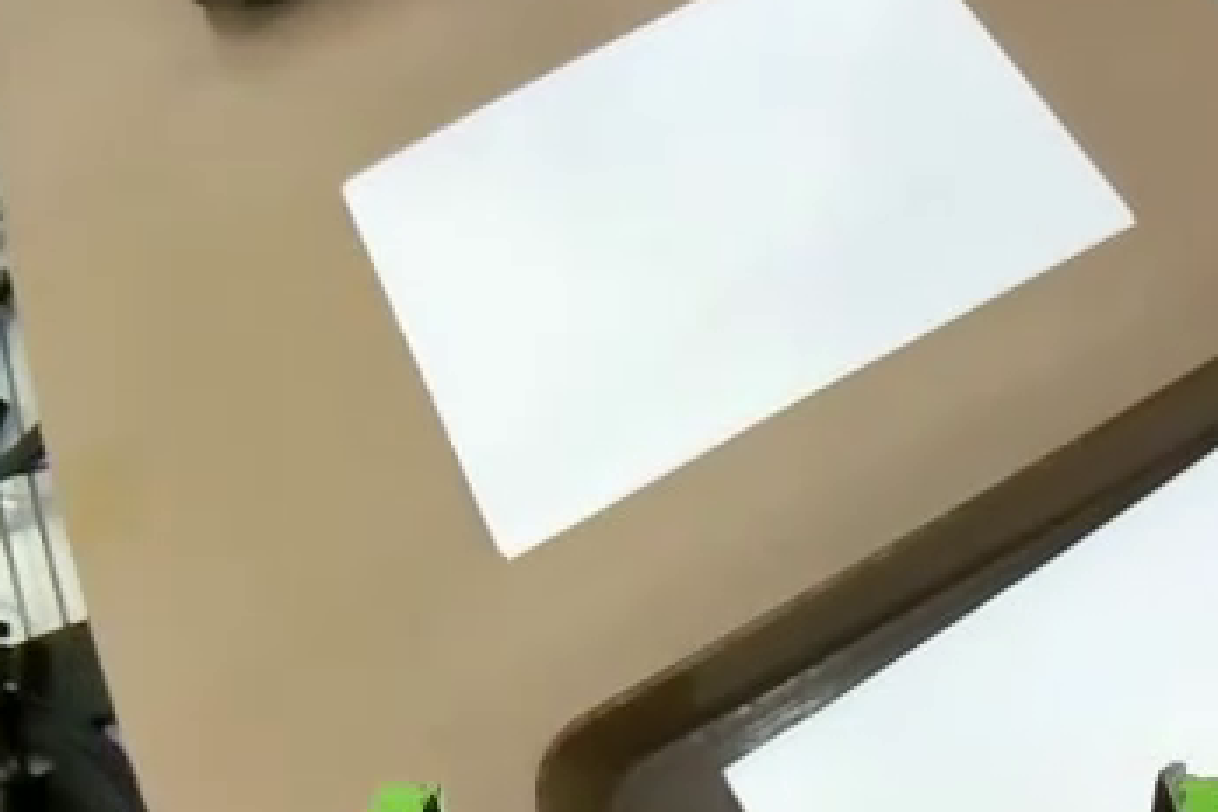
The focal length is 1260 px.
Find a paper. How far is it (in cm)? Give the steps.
Location: (761, 194)
Edges: (422, 374), (1004, 59)
Size in pixels = sqrt((1004 - 422)^2 + (374 - 59)^2) = 662 px
Actual size: about 29.3 cm
Distance from the camera = focal length * actual size / size in pixels = 1260 * 29.3 / 662 = 55.8 cm
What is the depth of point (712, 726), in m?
0.449
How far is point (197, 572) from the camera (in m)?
0.501
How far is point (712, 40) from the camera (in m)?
0.573
